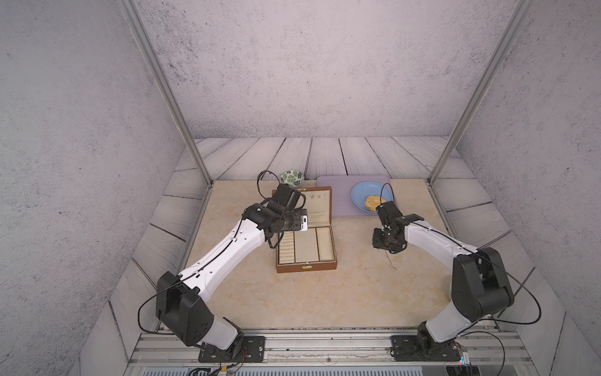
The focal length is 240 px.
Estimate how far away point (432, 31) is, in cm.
77.7
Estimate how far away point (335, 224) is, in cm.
106.2
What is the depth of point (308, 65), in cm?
85.6
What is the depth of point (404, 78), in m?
0.888
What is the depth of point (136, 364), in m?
0.724
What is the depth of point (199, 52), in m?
0.823
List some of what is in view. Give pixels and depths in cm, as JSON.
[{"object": "green leaf pattern bowl", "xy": [294, 178], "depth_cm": 121.7}]
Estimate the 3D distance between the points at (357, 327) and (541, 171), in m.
0.734
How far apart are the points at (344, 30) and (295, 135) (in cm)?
43.4
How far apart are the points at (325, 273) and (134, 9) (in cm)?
106.4
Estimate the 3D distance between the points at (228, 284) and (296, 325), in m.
0.296
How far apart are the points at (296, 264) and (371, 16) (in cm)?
86.2
